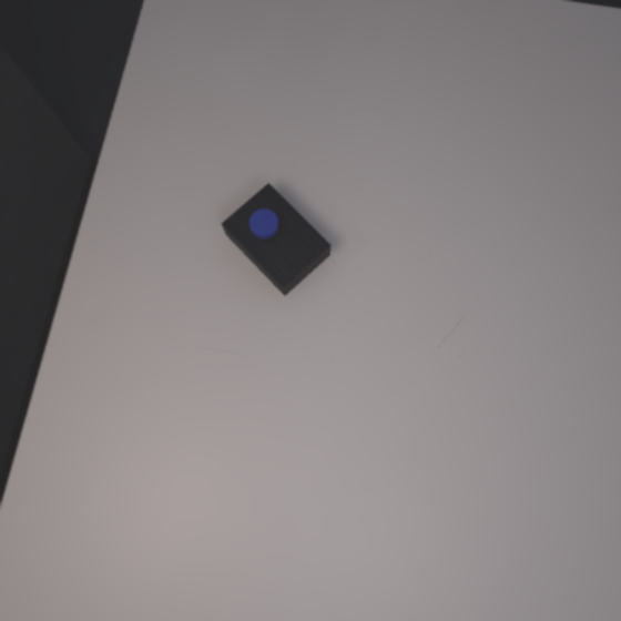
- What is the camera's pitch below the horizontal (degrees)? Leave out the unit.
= 77
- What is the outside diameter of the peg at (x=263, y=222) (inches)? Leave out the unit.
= 1
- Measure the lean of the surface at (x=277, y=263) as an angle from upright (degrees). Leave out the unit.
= 90
